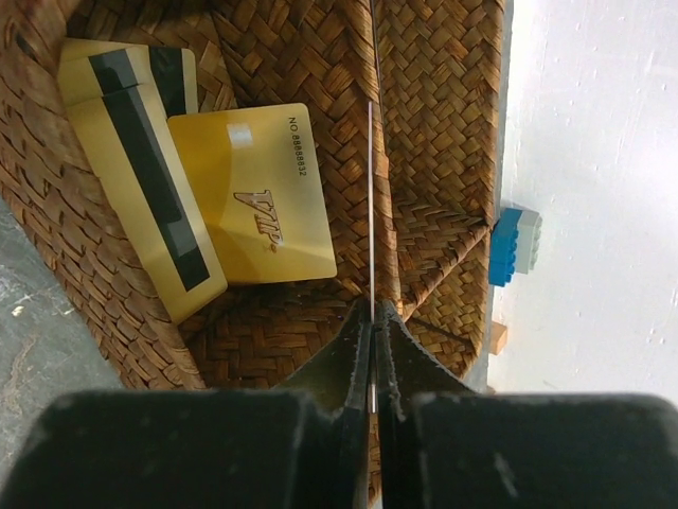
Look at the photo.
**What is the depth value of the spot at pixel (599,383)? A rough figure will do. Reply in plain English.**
22 inches, roughly.

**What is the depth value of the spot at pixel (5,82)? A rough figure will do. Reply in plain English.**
4 inches, roughly.

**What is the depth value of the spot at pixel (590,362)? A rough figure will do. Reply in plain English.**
21 inches, roughly.

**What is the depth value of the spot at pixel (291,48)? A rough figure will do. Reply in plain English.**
6 inches, roughly.

